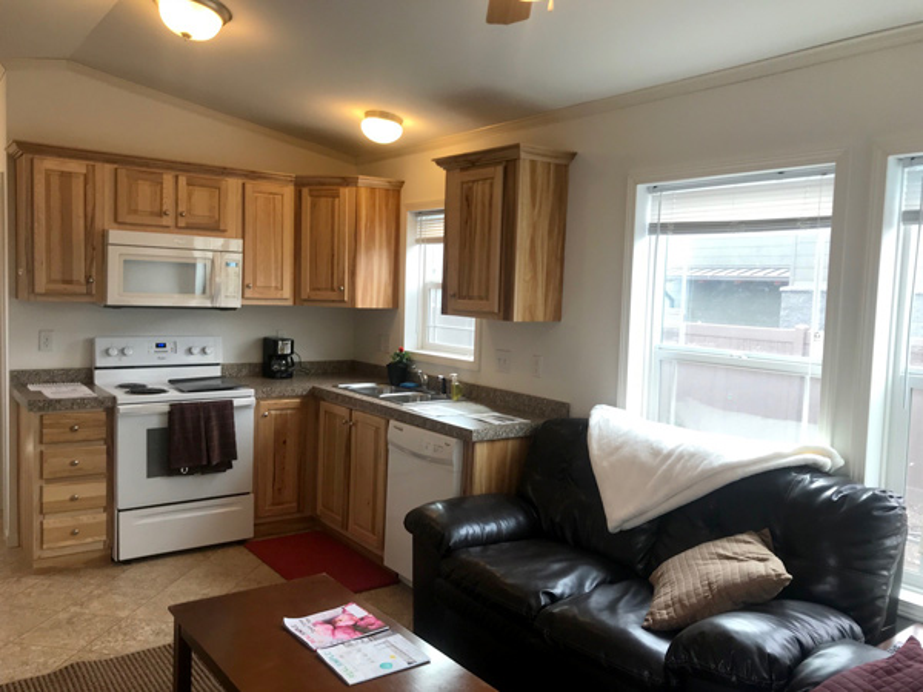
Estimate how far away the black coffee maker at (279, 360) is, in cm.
479.7
